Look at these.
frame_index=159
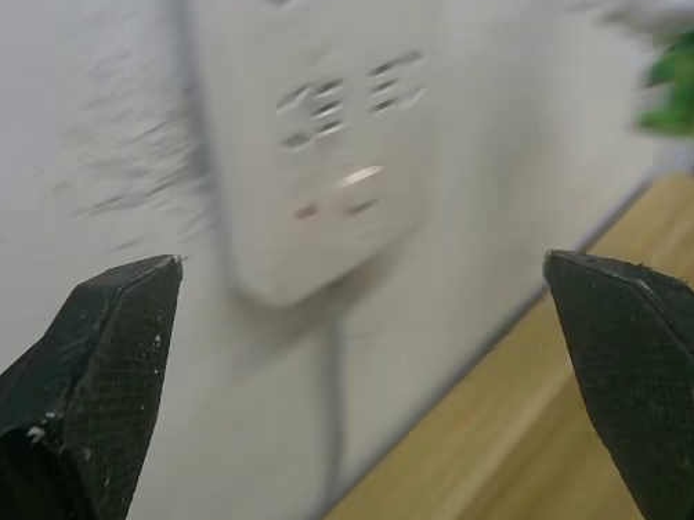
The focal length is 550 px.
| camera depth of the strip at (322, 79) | 164mm |
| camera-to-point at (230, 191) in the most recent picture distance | 159mm |
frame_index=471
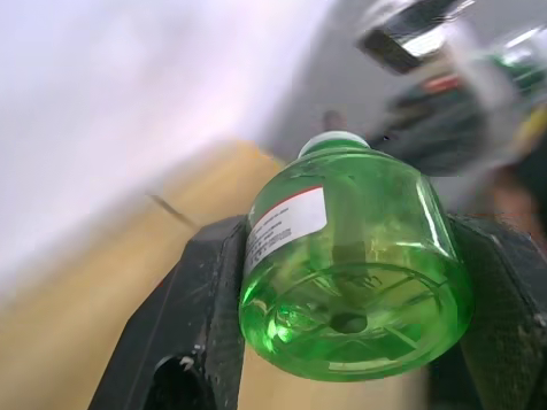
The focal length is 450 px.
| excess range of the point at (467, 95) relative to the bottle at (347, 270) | 171mm |
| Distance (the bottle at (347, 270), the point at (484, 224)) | 27mm |
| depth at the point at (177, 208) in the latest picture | 445mm |
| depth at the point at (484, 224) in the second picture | 77mm |
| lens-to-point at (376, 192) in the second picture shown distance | 79mm |
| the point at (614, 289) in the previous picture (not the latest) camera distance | 83mm |
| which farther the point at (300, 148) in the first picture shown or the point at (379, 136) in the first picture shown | the point at (379, 136) in the first picture shown |
